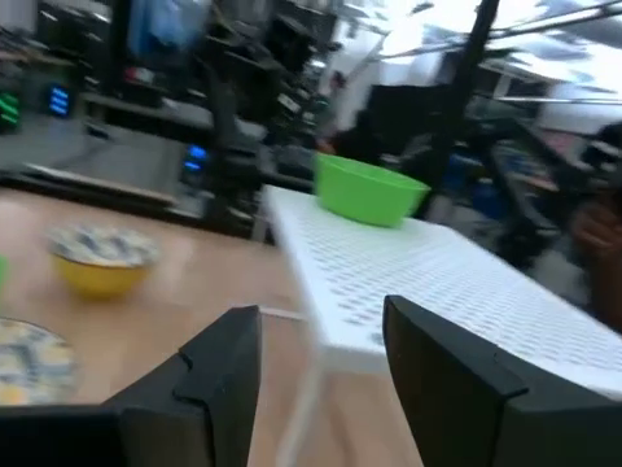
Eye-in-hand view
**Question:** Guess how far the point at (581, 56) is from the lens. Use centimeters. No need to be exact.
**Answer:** 324 centimeters

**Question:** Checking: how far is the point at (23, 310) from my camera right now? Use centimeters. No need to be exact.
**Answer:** 38 centimeters

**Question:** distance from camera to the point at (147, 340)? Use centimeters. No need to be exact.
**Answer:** 40 centimeters

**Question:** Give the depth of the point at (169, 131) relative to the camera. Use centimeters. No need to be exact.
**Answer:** 108 centimeters

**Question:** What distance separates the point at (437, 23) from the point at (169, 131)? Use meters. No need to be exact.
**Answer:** 2.29 meters

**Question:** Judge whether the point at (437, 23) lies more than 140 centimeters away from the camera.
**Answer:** yes

